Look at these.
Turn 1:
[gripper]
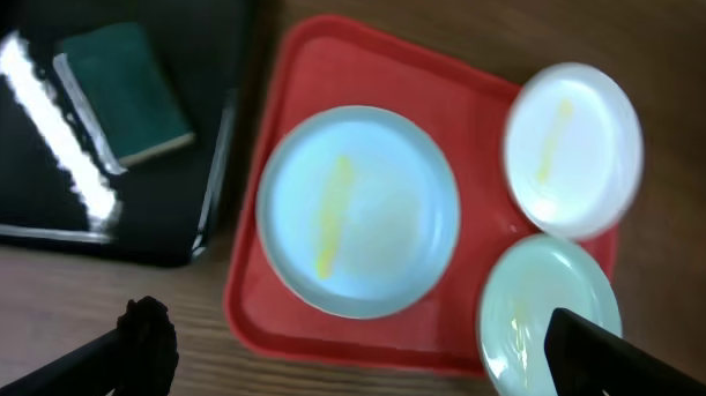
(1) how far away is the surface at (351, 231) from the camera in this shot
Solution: 33.9 cm
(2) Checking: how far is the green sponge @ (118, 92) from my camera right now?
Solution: 26.4 cm
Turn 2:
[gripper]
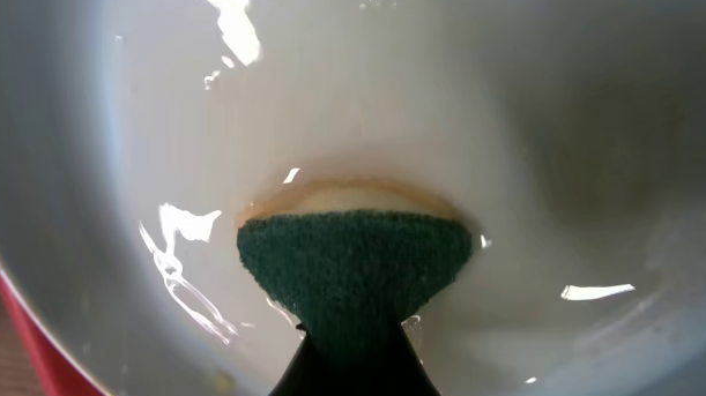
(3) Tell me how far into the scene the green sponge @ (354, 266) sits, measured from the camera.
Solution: 7.1 cm
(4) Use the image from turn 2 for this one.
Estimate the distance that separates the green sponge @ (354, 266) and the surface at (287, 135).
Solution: 2.9 cm
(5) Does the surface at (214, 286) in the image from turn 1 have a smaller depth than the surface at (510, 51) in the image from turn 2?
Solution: Nope
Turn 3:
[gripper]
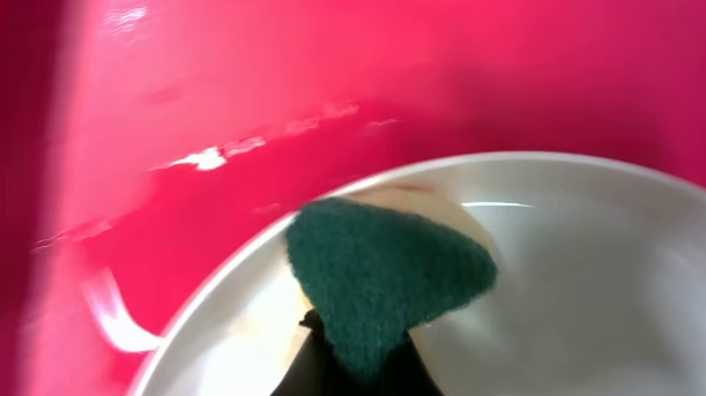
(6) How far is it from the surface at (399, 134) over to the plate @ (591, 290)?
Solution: 6.7 cm
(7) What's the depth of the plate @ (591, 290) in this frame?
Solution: 9.9 cm
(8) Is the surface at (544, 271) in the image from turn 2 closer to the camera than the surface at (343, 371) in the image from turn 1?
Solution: Yep
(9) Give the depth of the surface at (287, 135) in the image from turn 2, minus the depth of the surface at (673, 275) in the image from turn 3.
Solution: -2.4 cm
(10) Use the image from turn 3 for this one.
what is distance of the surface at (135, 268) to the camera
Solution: 9.8 cm
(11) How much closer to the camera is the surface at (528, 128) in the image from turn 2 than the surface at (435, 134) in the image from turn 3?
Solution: 2.5 cm
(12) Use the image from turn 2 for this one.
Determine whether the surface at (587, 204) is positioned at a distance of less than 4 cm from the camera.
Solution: Nope
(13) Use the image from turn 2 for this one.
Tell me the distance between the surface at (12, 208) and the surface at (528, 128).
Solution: 10.8 cm
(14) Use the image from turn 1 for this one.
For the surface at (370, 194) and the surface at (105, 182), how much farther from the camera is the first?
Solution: 6.5 cm
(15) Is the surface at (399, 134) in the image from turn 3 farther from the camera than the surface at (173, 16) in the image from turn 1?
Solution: Nope
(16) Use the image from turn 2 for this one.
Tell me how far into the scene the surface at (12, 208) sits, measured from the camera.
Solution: 8.2 cm
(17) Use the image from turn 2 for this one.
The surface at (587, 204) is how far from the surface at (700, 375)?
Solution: 5.9 cm
